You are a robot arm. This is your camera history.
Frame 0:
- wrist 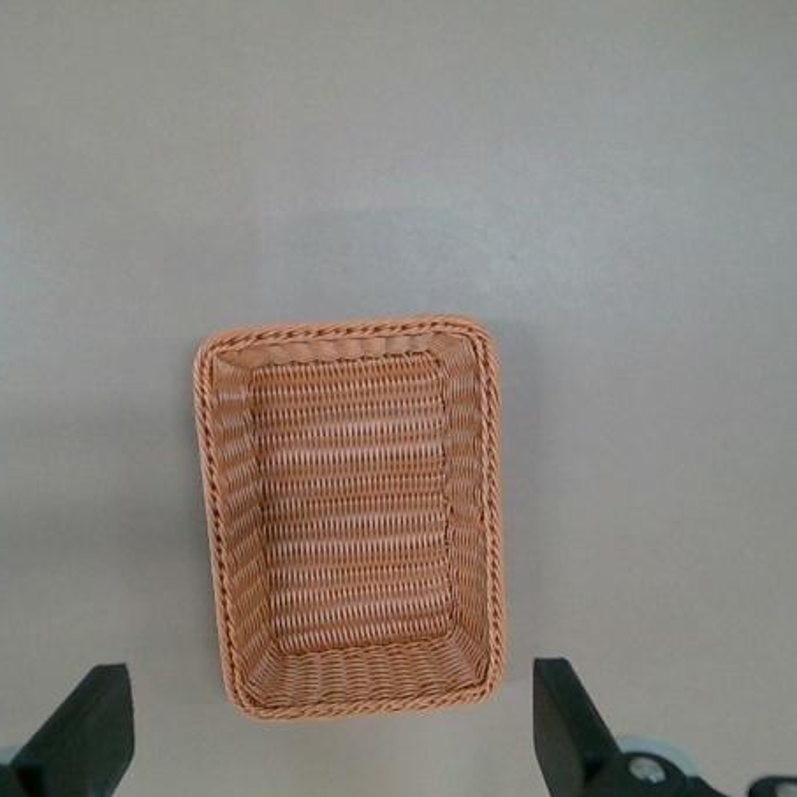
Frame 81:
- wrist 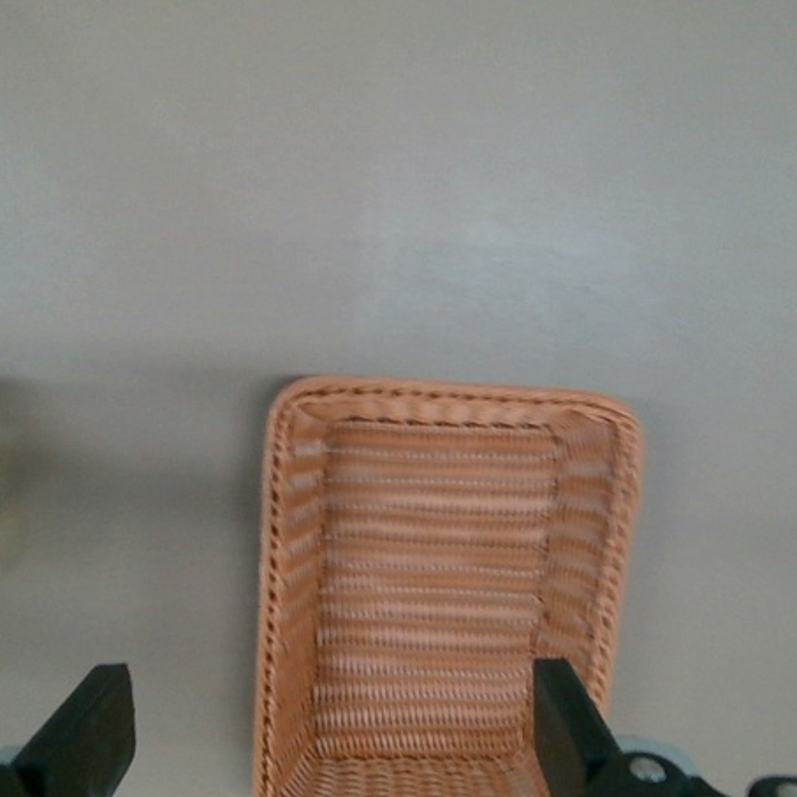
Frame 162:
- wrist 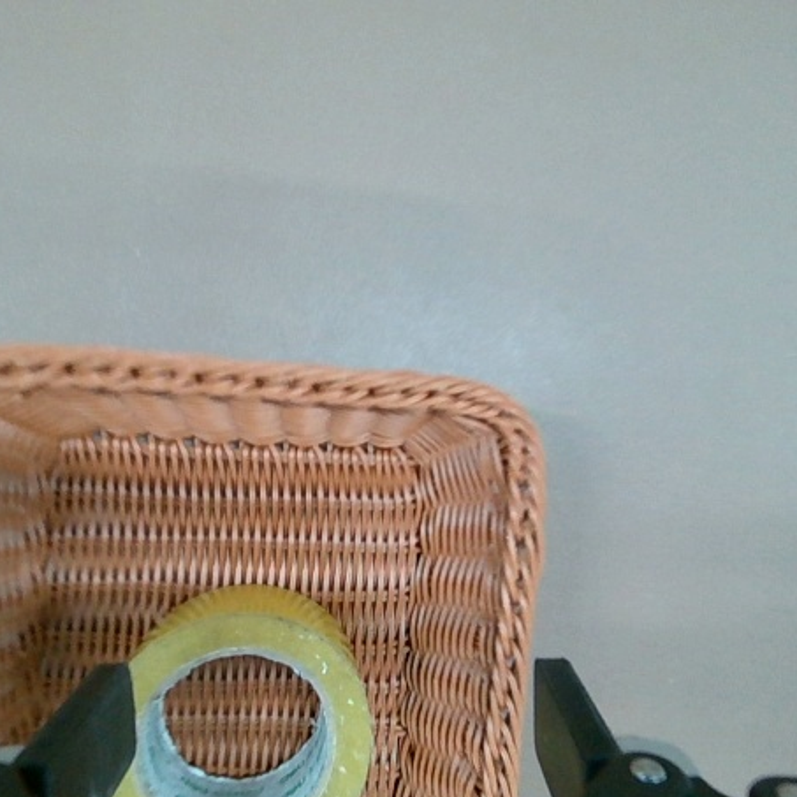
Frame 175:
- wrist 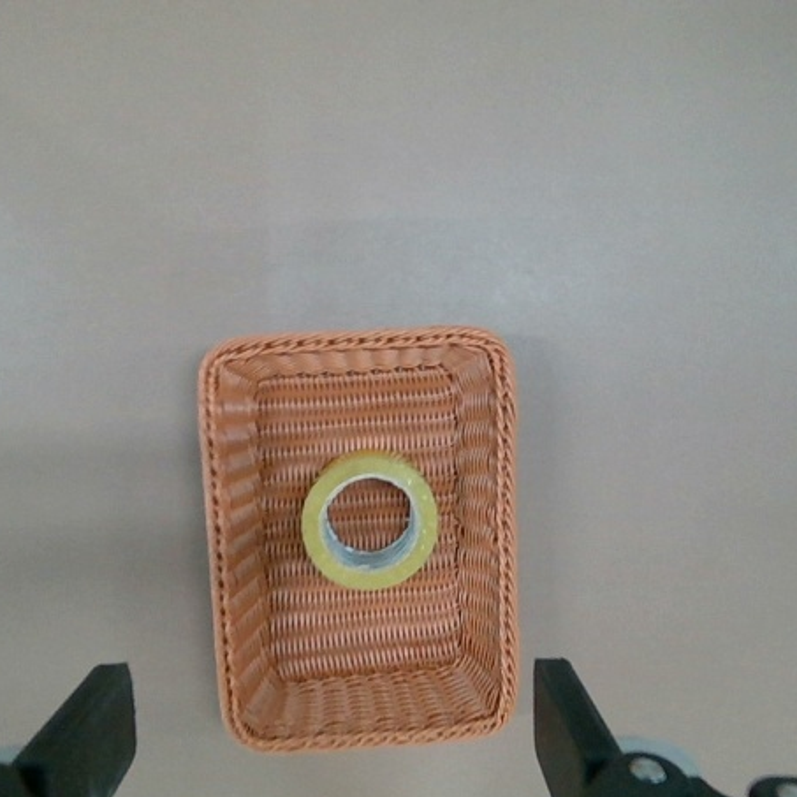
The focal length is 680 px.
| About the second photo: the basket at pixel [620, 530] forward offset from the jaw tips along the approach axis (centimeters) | 28.7 |
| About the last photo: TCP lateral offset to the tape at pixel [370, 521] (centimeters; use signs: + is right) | 0.7 |
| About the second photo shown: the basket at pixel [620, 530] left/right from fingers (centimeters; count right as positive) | 17.5 |
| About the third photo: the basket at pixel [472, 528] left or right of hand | right |
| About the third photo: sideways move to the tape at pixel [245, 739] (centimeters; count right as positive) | -5.1 |
